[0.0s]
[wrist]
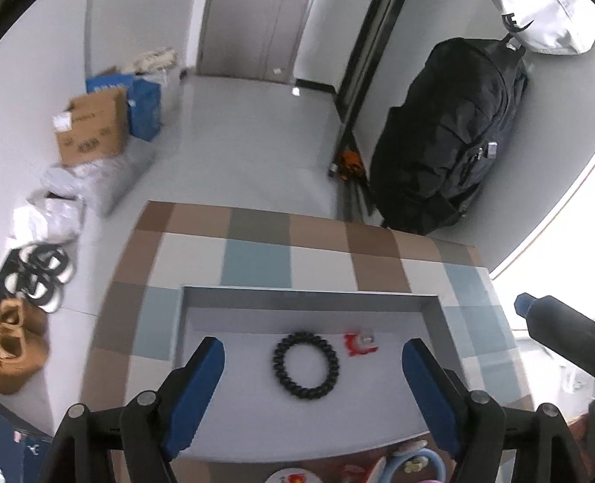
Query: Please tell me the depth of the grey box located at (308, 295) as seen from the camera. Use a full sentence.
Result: The estimated depth of the grey box located at (308, 295) from the camera is 17 cm.
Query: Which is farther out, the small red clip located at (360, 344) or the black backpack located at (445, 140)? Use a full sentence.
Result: Of the pair the small red clip located at (360, 344) and the black backpack located at (445, 140), the one farther out is the black backpack.
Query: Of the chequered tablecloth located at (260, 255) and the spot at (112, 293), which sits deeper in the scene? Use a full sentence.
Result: Looking at the chequered tablecloth located at (260, 255) and the spot at (112, 293), the one further back is the chequered tablecloth located at (260, 255).
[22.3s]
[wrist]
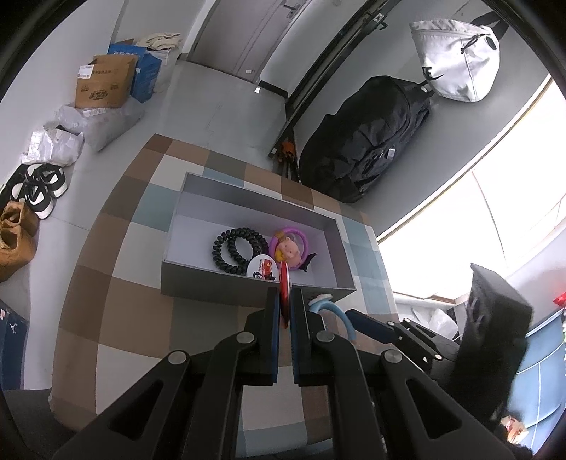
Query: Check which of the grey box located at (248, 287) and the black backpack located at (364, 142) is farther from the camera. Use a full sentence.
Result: Of the grey box located at (248, 287) and the black backpack located at (364, 142), the camera is farther from the black backpack.
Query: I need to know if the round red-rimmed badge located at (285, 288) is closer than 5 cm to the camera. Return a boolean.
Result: False
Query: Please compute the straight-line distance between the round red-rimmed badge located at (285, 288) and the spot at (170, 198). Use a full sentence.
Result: distance from the round red-rimmed badge located at (285, 288) to the spot at (170, 198) is roughly 19 cm
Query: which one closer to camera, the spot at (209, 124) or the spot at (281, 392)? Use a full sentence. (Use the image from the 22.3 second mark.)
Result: The spot at (209, 124) and the spot at (281, 392) differ in depth, and the closer of them is the spot at (281, 392).
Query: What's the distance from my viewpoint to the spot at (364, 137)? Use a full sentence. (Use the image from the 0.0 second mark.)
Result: The spot at (364, 137) lies at roughly 116 cm from the camera.
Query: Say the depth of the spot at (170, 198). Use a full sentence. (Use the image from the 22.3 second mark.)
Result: Relative to the camera, the spot at (170, 198) sits at a depth of 23 cm.
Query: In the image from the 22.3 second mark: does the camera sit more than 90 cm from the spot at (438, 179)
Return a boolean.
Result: False
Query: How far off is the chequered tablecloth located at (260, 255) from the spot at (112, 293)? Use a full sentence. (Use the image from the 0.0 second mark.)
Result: From the spot at (112, 293) to the chequered tablecloth located at (260, 255) it is 14 cm.
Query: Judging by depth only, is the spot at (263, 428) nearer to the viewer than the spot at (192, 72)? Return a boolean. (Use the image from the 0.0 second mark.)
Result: True
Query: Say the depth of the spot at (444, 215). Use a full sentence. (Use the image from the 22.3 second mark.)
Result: The z-distance from the camera to the spot at (444, 215) is 46 cm.
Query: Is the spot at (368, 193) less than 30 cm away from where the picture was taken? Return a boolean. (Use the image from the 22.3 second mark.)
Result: False
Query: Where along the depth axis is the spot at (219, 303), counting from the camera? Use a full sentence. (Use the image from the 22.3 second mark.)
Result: The range from the camera to the spot at (219, 303) is 20 cm.
